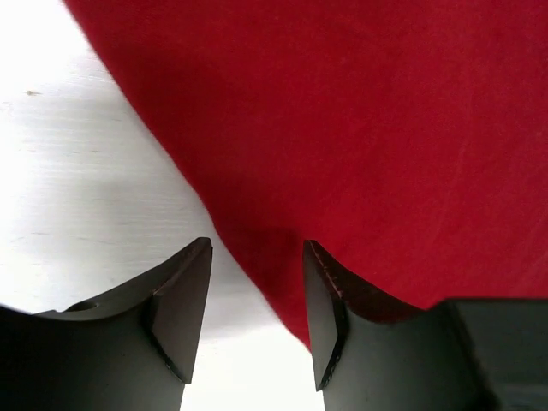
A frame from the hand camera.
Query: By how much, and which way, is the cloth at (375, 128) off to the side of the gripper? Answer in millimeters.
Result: 56 mm to the right
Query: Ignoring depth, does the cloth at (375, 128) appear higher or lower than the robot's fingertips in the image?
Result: higher
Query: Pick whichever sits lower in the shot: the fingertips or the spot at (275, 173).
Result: the fingertips
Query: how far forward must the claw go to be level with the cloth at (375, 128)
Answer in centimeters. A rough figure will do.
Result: 5 cm
